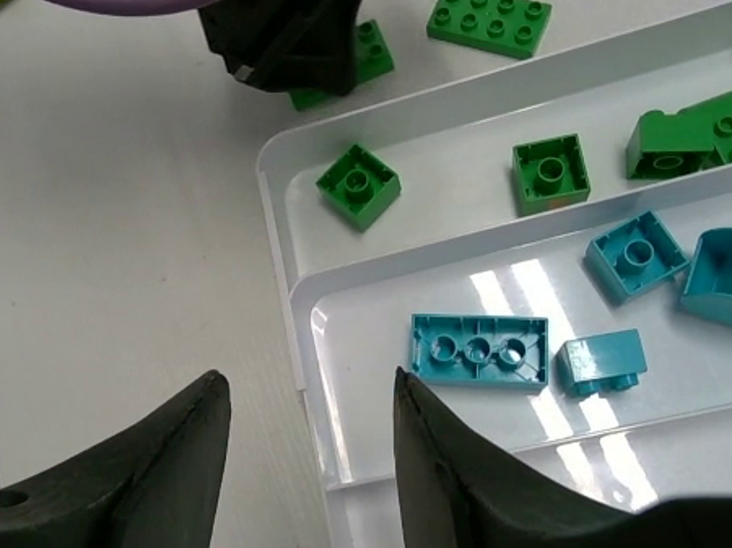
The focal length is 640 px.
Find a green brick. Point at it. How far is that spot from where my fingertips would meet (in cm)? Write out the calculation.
Where the fingertips would meet: at (310, 387), depth ≈ 14.9 cm
Green brick: at (475, 18), depth ≈ 35.7 cm
Forward = object depth − fingertip depth = 35.7 − 14.9 = 20.8 cm
Right of the fingertips ≈ 8.4 cm
Down from the fingertips ≈ -18.5 cm
Straight-line distance = √(forward² + right² + down²) = √(20.8² + 8.4² + (-18.5)²) = 29.1 cm
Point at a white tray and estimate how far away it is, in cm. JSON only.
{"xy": [451, 249], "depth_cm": 32.2}
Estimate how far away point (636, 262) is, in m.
0.307
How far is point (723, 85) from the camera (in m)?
0.327
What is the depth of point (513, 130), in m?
0.347
